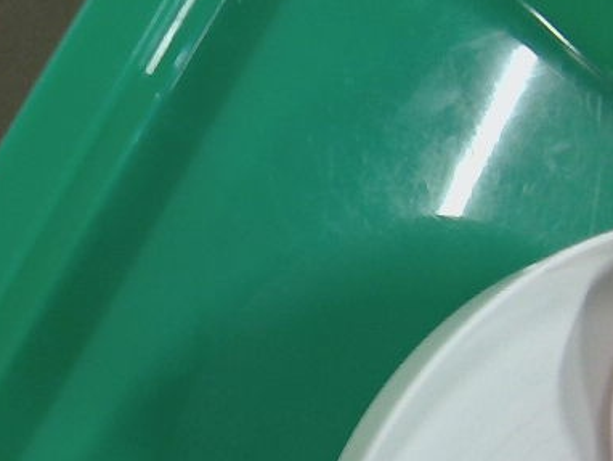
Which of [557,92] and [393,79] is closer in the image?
[393,79]

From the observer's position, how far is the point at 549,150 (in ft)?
0.711

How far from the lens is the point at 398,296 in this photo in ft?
0.654

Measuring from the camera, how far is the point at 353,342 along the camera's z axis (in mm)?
195

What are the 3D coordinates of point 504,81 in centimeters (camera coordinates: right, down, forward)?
(5.3, -4.0, 21.0)

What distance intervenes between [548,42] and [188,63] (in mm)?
102

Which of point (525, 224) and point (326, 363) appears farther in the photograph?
point (525, 224)

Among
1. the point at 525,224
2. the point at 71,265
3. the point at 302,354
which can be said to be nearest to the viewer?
the point at 71,265

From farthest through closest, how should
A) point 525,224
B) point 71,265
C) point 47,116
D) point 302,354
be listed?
point 525,224 → point 302,354 → point 71,265 → point 47,116

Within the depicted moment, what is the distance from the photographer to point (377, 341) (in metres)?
0.197

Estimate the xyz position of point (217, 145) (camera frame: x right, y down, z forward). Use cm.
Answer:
(-2.1, -2.0, 17.9)

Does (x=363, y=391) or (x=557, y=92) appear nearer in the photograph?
(x=363, y=391)

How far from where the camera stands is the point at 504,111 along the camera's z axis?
21.0 centimetres

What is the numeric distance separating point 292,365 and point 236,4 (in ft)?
0.292

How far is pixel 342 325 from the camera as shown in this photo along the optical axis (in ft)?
0.634

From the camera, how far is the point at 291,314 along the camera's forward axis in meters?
0.188

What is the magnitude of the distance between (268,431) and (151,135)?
7.9 centimetres

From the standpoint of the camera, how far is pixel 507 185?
0.212 m

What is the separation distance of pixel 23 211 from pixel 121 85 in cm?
3.0

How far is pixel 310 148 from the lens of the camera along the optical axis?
0.188 meters

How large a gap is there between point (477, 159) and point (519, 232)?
2.4cm

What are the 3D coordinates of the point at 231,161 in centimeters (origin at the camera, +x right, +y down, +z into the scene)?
(-1.8, -1.7, 18.1)

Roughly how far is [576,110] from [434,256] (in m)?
0.060
